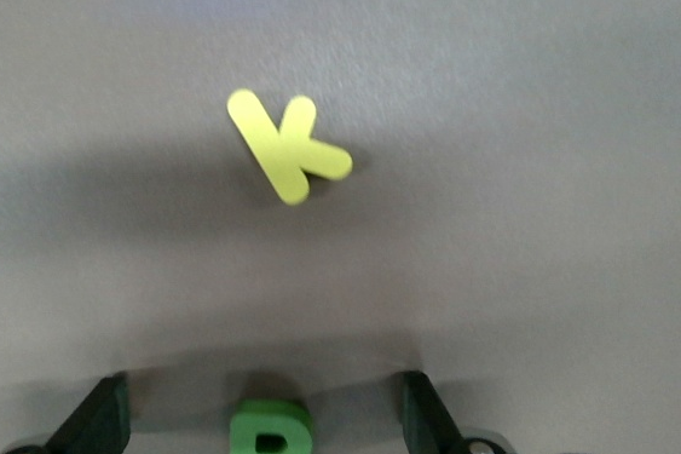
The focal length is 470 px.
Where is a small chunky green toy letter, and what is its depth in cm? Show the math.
Pixel: (271, 440)
Edges: (230, 450), (311, 450)
Span in the image = 311 - 230 = 81 px
True span ≈ 2.4 cm
Distance = focal length * true span / span in the image = 470 * 2.4 / 81 = 13.9 cm
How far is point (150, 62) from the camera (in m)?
0.13
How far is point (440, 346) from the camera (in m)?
0.14
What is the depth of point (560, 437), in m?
0.14
